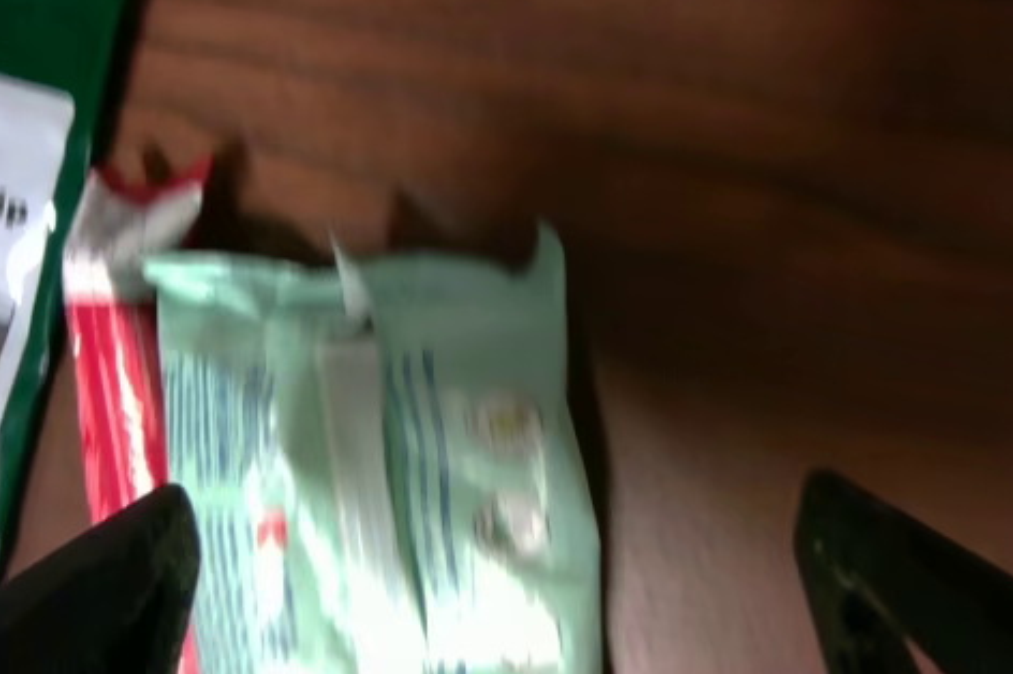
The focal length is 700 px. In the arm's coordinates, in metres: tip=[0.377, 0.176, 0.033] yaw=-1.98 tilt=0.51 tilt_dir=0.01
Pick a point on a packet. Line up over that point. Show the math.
Packet: at (376, 469)
Where the gripper would land: (508, 504)
Gap right in the image ≈ -0.021 m
Gap up in the image ≈ 0.006 m
Image right, in the arm's axes = (cos(yaw), sin(yaw)) = (cos(-1.98), sin(-1.98)) = (-0.398, -0.917)
Image up, in the arm's axes = (-sin(yaw), cos(yaw)) = (0.917, -0.398)
Move = gap right · image right + gap up · image up = -0.021 · (-0.398, -0.917) + 0.006 · (0.917, -0.398) = (0.014, 0.017) m
Target = tip + move = (0.377, 0.176) + (0.014, 0.017) = (0.391, 0.193) m
Distance to move = √(0.014² + 0.017²) = 0.022 m
Lined up before the move (within 0.02 m)? 0.022 ≥ 0.02, so no
